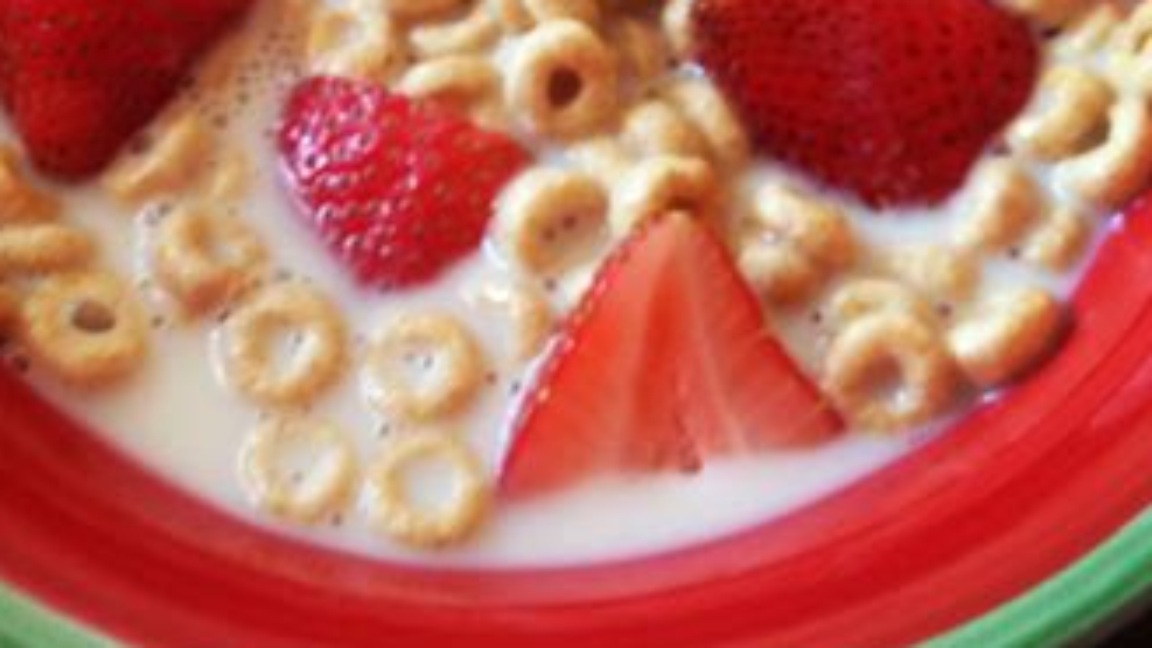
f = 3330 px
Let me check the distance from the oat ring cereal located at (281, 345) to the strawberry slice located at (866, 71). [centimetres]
6.6 centimetres.
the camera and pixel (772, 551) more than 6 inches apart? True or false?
True.
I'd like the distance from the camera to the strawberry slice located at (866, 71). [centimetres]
34.1 centimetres.
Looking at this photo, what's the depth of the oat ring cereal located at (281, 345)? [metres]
0.338 metres.
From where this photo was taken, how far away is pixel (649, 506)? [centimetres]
32.8 centimetres.
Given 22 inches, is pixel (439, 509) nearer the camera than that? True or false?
True.
